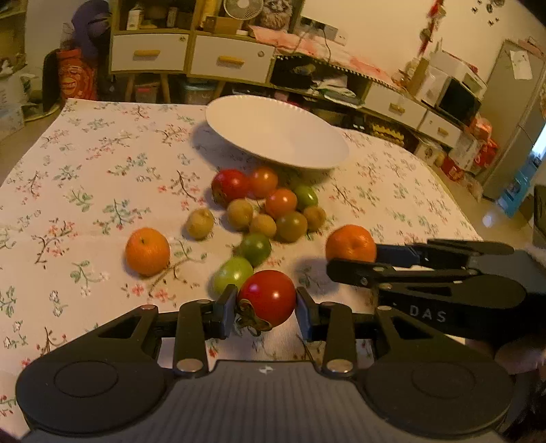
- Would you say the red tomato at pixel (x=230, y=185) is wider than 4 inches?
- no
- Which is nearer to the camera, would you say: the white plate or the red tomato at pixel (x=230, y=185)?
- the red tomato
